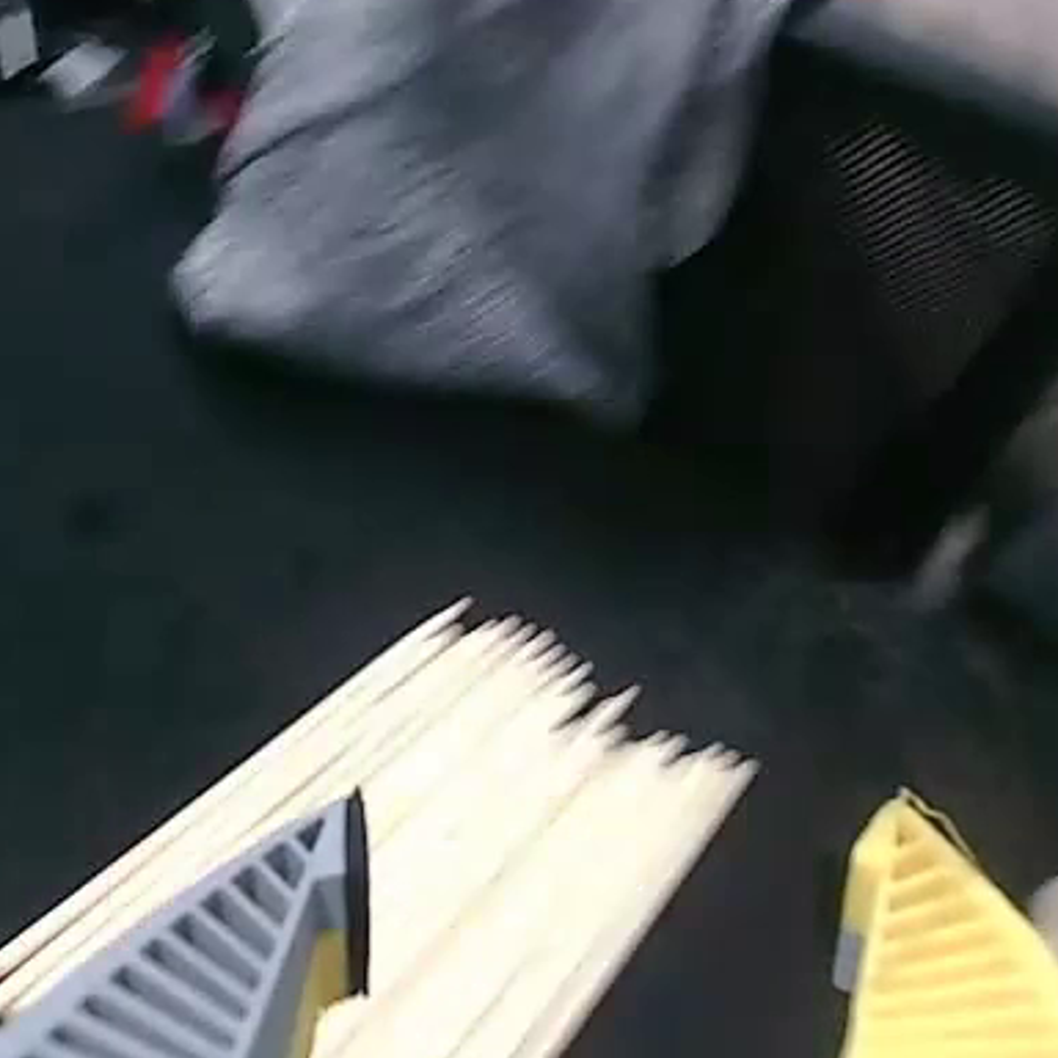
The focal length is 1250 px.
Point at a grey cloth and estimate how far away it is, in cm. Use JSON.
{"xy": [469, 158], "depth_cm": 50.9}
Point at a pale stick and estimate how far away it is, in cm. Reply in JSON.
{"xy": [425, 640], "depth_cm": 40.3}
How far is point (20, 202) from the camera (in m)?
0.53
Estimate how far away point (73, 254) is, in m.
0.51
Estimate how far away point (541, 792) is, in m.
0.37
